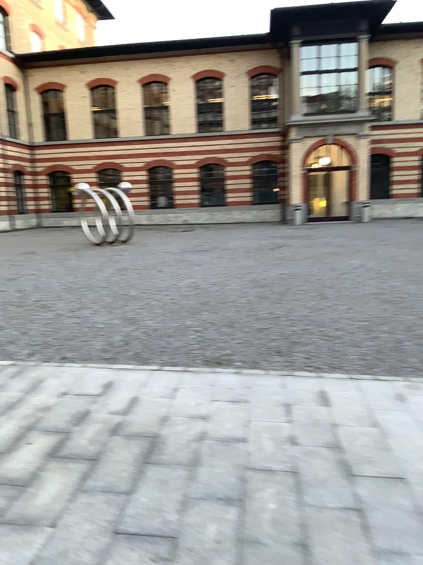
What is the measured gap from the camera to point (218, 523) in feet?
7.40

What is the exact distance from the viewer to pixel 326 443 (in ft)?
9.75

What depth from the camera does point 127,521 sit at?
2.27 meters

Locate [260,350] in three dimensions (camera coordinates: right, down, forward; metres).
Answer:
(0.51, 0.77, 4.80)

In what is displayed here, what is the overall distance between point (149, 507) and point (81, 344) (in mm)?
2839

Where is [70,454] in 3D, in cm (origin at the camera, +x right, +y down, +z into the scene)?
(-86, 109, 286)

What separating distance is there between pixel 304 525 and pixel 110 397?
192cm

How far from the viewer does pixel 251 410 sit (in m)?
3.46

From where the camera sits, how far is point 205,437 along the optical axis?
3072 mm

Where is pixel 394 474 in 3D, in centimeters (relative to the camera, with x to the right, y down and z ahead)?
(104, 112, 264)

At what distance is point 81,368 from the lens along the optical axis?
14.2 feet

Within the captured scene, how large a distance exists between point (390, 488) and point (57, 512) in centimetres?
174

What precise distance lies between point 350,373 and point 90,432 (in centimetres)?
237

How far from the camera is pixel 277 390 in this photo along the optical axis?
3.83 m

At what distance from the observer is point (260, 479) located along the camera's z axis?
8.57 feet

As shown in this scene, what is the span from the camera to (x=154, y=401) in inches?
142
